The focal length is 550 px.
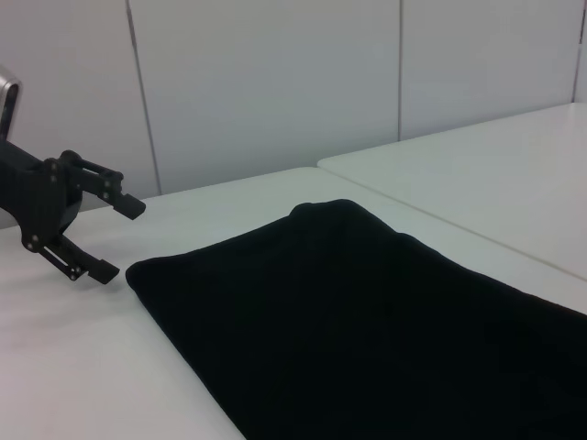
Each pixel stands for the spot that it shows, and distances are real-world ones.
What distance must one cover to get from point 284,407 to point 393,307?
0.422ft

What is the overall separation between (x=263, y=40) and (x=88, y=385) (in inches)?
21.24

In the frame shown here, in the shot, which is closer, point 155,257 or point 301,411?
point 301,411

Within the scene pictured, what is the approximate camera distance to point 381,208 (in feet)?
2.04

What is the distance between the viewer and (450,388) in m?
0.33

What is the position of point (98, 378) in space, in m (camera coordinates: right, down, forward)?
(-0.131, 0.103, 0.367)

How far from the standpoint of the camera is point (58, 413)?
33.6 centimetres

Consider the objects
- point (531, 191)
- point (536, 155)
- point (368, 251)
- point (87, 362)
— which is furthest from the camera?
point (536, 155)

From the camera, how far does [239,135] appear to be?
2.604 feet

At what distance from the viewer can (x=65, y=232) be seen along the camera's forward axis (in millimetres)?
617

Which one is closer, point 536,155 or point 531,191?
point 531,191

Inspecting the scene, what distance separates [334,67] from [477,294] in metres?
0.49

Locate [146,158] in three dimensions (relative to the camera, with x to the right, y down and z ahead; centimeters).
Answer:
(-20.6, -8.6, 75.1)

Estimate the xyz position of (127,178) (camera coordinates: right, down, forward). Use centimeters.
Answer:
(-23.0, -5.8, 75.0)

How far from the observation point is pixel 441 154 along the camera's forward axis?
812 millimetres

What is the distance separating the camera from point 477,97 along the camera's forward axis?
37.44 inches

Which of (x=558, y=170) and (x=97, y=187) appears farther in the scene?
(x=558, y=170)

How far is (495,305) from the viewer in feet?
1.35

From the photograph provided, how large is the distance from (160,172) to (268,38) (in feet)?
0.77

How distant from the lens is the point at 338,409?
1.051ft

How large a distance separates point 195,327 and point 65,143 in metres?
0.41

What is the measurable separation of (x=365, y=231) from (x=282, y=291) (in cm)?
13.8

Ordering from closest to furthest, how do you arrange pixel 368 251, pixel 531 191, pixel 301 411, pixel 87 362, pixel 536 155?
pixel 301 411, pixel 87 362, pixel 368 251, pixel 531 191, pixel 536 155
